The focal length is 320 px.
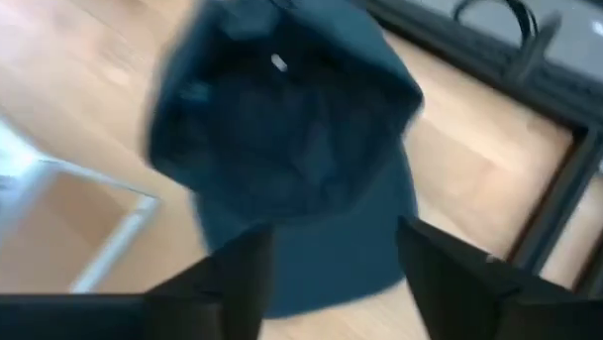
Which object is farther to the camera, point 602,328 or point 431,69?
point 431,69

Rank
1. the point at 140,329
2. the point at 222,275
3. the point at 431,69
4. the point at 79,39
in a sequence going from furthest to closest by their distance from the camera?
the point at 79,39, the point at 431,69, the point at 222,275, the point at 140,329

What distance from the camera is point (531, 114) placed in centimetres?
29.3

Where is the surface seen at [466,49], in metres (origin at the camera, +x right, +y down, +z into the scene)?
(0.159, -0.116, 0.304)

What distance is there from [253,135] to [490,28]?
25.9cm

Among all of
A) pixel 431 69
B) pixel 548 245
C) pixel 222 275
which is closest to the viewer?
pixel 222 275

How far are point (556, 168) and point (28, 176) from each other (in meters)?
0.40

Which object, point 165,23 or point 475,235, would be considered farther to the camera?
point 165,23

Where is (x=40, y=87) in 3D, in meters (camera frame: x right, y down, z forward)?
(-0.299, -0.094, 0.364)

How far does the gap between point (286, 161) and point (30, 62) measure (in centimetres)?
33.8

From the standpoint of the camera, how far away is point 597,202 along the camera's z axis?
26.0 centimetres

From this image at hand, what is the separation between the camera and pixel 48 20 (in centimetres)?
38.7

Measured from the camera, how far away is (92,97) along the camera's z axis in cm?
35.4

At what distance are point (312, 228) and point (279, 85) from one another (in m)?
0.13

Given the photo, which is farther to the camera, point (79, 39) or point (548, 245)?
point (79, 39)

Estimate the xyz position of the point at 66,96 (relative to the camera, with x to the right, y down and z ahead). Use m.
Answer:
(-0.264, -0.082, 0.357)

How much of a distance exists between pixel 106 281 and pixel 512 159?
0.40 metres

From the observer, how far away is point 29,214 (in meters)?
0.33

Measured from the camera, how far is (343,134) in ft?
0.96

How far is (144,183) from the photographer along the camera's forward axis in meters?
0.32

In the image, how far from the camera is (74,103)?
0.35 m

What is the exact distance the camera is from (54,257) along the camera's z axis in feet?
1.04
